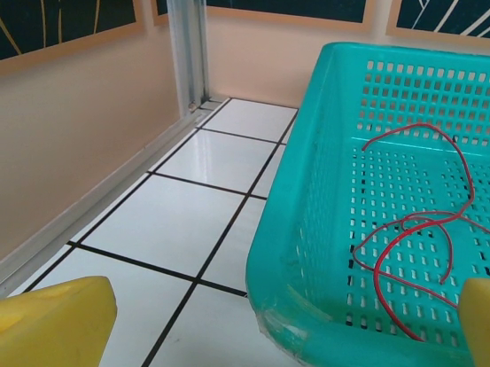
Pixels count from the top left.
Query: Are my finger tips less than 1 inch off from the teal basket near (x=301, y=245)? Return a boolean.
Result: false
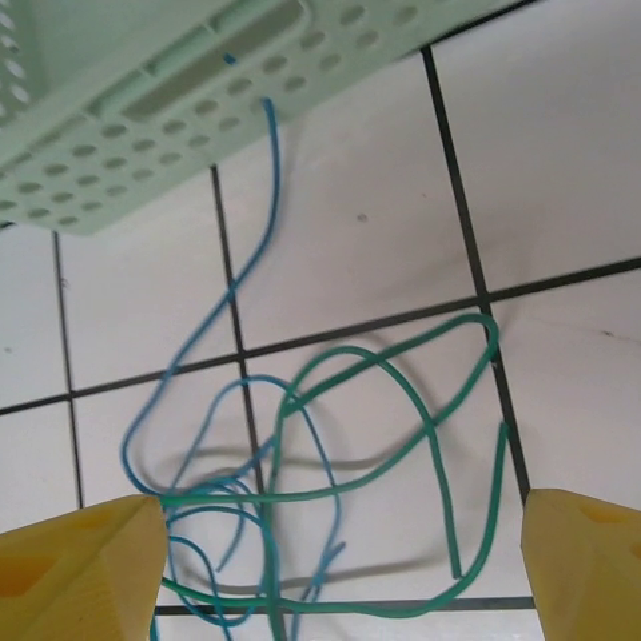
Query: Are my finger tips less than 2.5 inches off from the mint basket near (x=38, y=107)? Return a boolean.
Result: false
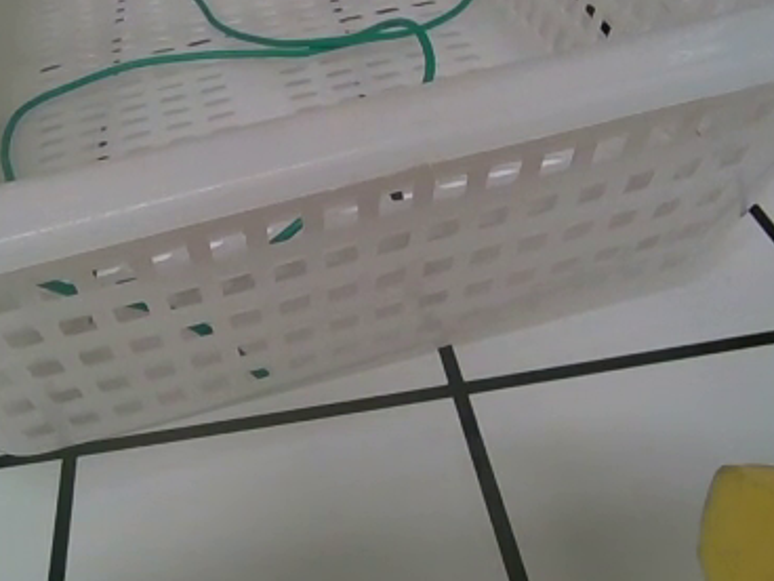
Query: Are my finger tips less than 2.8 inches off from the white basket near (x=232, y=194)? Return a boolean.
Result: true
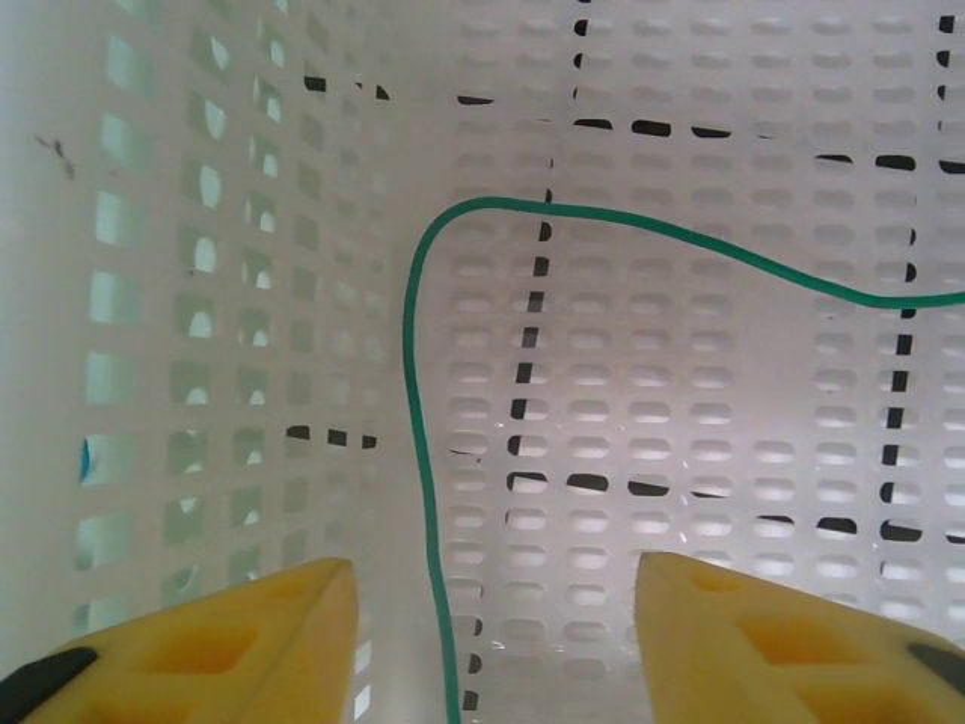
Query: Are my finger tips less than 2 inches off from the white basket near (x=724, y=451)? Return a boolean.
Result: false
